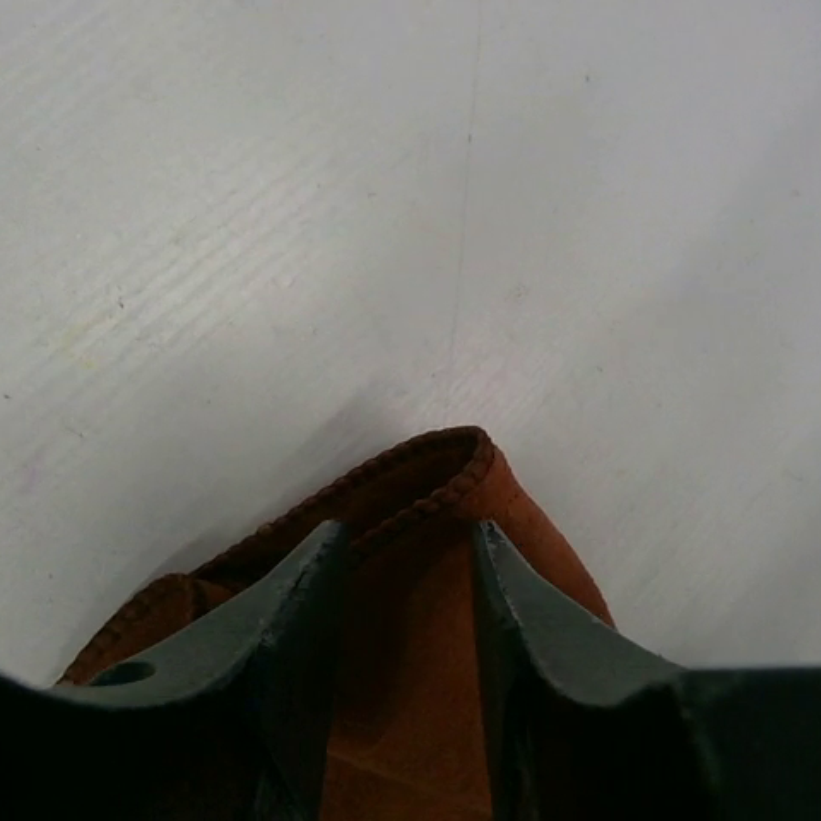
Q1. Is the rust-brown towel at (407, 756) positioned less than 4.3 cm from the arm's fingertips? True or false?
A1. false

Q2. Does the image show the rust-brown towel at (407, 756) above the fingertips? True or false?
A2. false

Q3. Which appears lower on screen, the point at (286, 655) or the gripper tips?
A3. the point at (286, 655)

